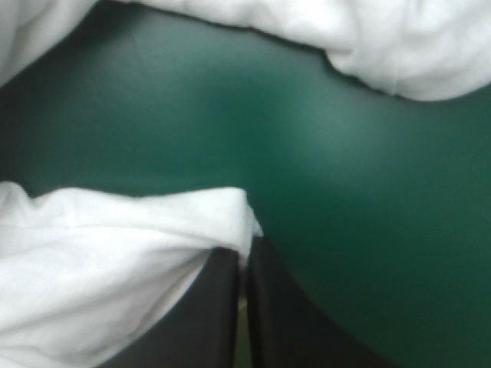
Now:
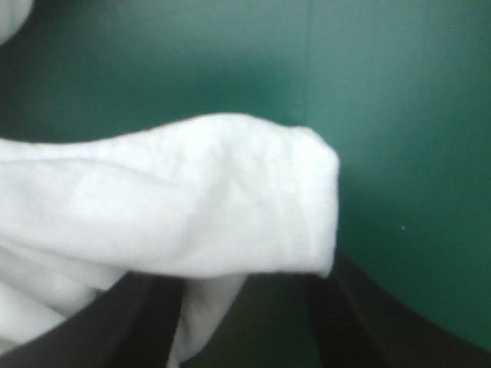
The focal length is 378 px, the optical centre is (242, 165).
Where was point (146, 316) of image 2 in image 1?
on the gripper
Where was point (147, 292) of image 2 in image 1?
on the gripper
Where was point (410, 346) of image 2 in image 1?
on the gripper
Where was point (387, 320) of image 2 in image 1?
on the gripper
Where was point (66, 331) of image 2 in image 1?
on the gripper
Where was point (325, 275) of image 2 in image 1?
on the gripper
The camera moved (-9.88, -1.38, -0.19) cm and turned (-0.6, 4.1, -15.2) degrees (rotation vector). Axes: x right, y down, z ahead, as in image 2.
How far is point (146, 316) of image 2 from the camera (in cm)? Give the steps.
Match in image 1: it moves with the camera, so can't triangulate
Depth by eye ~ 8.2 cm
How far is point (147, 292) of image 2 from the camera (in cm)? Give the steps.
Match in image 1: it moves with the camera, so can't triangulate
Depth by eye ~ 8.5 cm
